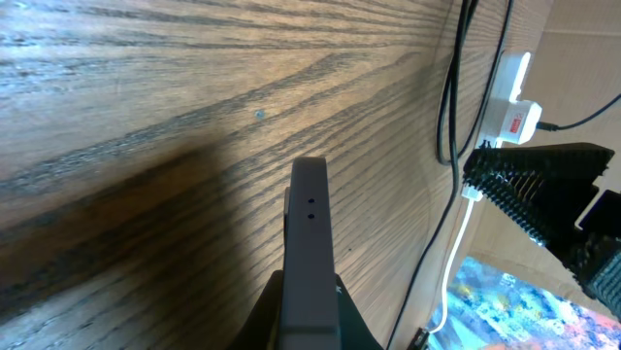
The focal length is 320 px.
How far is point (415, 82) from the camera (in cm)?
19.8
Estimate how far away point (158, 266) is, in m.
0.091
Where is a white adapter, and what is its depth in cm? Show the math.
Pixel: (511, 116)
Edges: (504, 141), (529, 54)
Size in pixels = sqrt((529 - 504)**2 + (141 - 54)**2) = 91 px
Actual size ~ 11.2 cm
Distance from the camera = focal length * actual size / size in pixels = 320 * 11.2 / 91 = 39.4 cm
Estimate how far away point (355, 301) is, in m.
0.242
